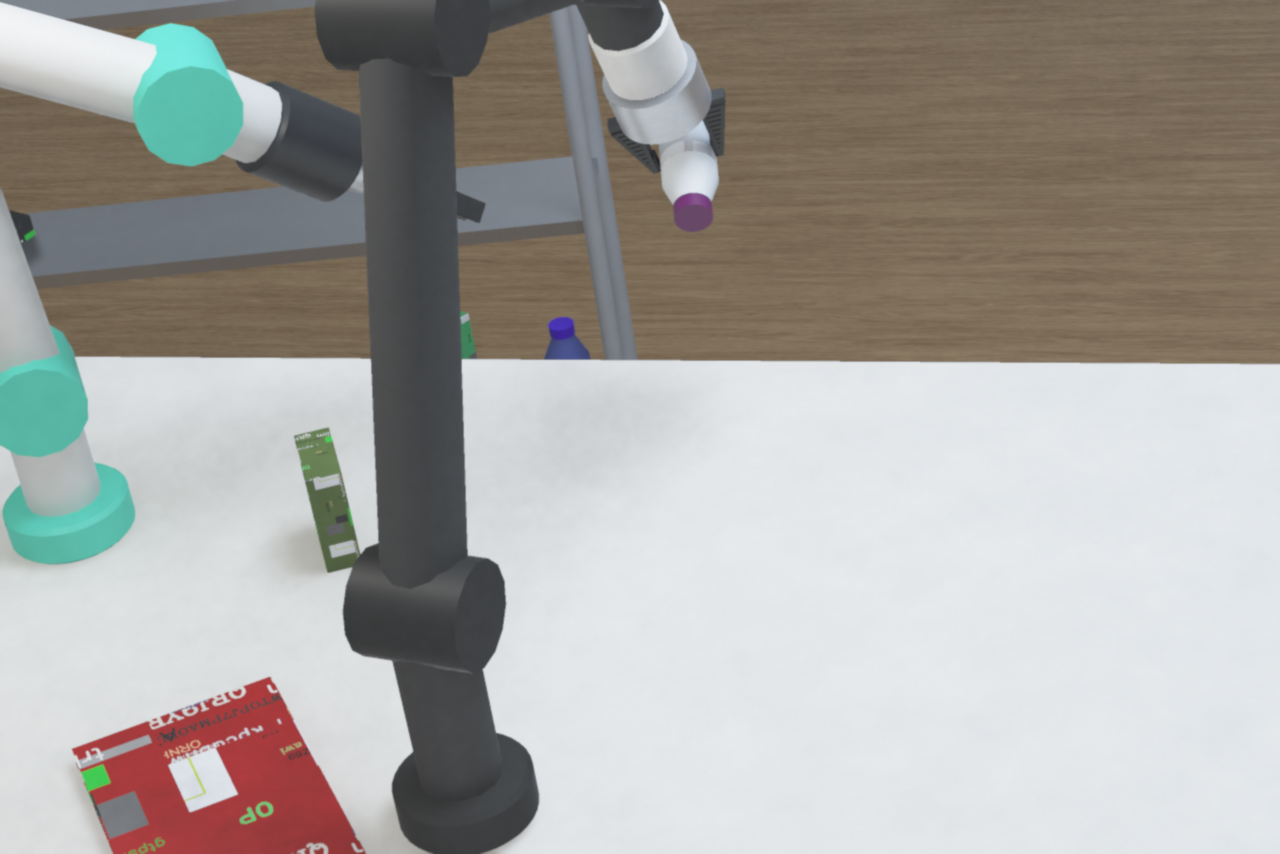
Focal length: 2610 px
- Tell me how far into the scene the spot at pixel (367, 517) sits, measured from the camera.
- It's 6.9 feet away.
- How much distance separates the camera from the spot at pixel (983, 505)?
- Maybe 6.6 feet.
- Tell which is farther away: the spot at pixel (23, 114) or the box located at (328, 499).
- The farther one is the spot at pixel (23, 114).
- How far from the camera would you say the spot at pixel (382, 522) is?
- Depth: 5.5 feet.
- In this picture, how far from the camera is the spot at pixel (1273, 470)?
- 6.6 feet.
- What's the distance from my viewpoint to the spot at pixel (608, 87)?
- Approximately 6.5 feet.
